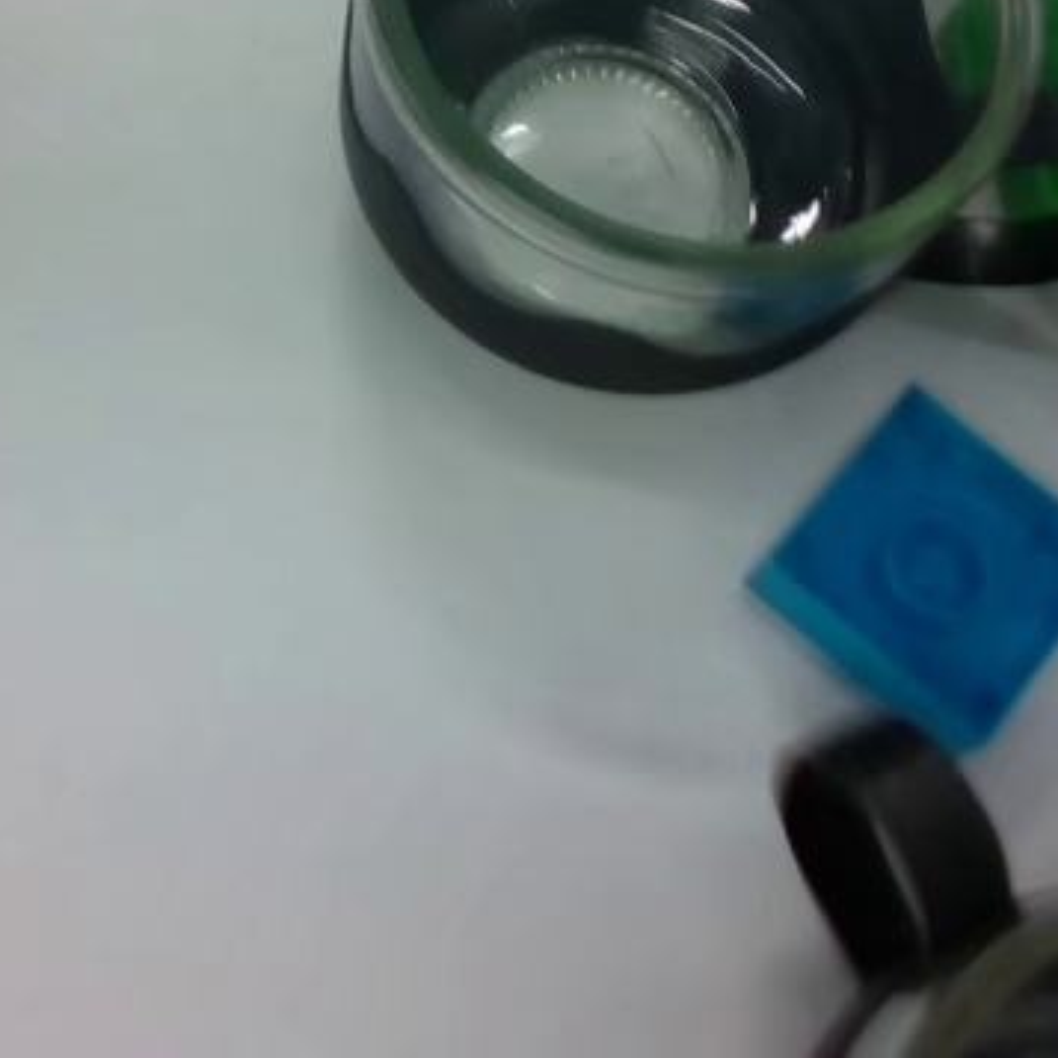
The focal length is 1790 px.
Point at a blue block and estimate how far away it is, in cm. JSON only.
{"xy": [932, 570], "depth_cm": 21.8}
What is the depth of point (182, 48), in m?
0.243
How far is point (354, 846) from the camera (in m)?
0.207
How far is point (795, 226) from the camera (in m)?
0.235
